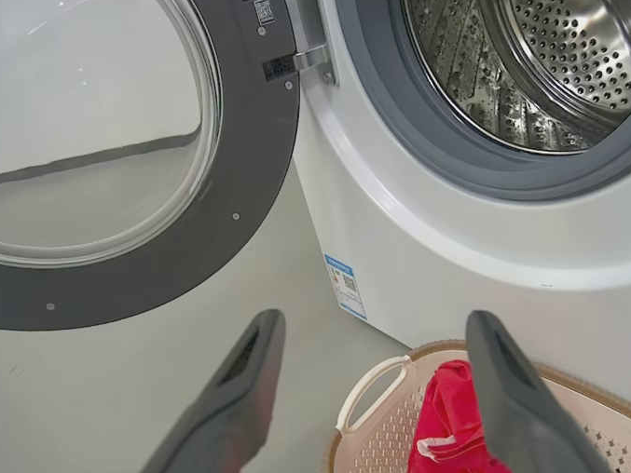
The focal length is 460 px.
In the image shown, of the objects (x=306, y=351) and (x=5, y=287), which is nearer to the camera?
(x=5, y=287)

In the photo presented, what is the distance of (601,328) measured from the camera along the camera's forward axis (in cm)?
36.7

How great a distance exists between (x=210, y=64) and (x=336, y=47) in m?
0.13

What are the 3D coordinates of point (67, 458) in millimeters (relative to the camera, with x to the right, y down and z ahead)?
(-362, 327, 688)

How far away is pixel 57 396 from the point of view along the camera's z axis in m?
0.81

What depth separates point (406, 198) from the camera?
20.42 inches

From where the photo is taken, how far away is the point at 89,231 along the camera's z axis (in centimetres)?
46.8

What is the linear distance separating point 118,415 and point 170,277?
13.74 inches

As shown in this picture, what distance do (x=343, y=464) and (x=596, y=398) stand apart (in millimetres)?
246

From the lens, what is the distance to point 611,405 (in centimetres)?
38.3

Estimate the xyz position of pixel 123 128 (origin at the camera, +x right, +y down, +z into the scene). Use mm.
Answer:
(-179, -101, 447)

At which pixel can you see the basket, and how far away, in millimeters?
(368,465), 459 millimeters

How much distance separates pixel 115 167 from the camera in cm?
45.7

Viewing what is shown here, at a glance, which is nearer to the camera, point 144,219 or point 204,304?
point 144,219

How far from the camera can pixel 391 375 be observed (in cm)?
51.3

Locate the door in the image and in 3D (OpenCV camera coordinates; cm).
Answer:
(249,147), at (-6.9, -9.5, 50.1)

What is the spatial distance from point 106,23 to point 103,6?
1.3 centimetres

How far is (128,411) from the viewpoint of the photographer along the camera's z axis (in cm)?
73.6

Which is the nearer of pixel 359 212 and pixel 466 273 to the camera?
pixel 466 273
